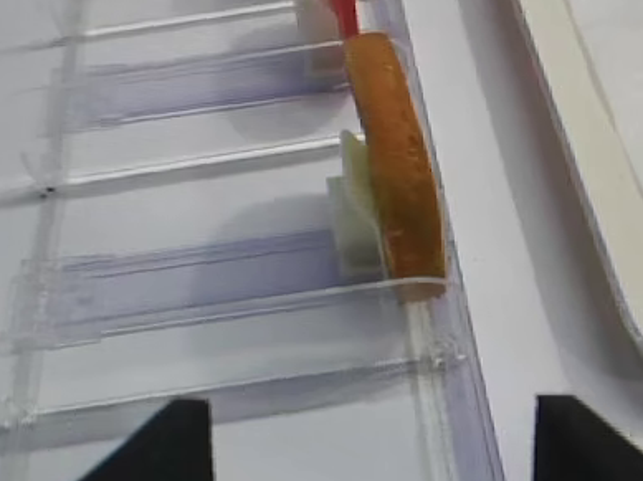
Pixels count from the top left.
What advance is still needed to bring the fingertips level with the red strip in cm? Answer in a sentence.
For the fingertips to be even with the red strip, the arm must advance 26.4 cm.
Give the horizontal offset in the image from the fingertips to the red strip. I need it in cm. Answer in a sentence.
For the fingers to line up with the red strip, the hand should shift 0.8 cm to the left.
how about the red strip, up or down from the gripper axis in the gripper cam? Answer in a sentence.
Going by the hand-eye camera, the hand must shift toward the red strip up.
